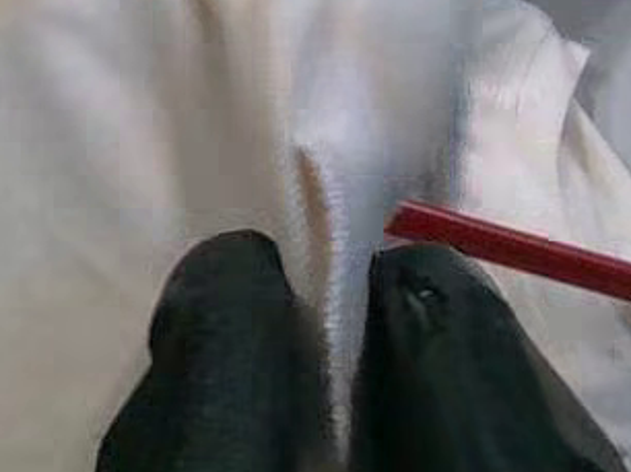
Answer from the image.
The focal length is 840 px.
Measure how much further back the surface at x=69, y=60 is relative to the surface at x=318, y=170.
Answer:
48 millimeters
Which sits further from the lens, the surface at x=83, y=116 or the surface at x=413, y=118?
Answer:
the surface at x=83, y=116
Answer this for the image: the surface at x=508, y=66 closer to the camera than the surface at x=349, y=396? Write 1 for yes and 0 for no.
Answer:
0
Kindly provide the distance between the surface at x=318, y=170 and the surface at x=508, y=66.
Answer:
204 millimeters
